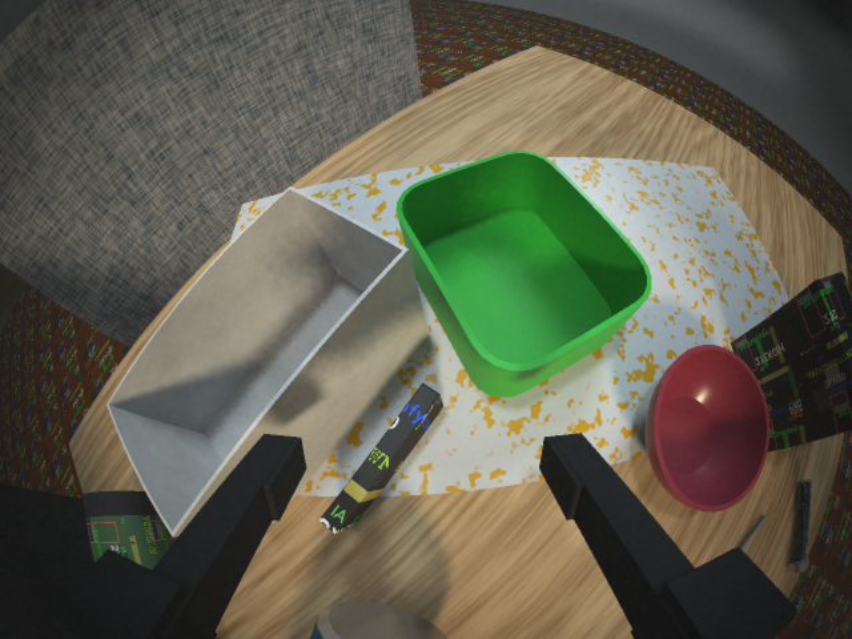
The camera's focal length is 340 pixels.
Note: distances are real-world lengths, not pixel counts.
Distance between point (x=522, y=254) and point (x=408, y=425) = 136 millimeters
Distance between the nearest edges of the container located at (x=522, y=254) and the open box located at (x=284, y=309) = 9 millimeters
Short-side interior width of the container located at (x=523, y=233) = 99 millimeters
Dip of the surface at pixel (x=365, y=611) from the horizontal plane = 90°
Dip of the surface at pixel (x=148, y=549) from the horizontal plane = 69°
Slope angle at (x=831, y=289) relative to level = 0°
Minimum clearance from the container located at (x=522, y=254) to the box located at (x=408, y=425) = 21 millimeters
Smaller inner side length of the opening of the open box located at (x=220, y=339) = 77 millimeters
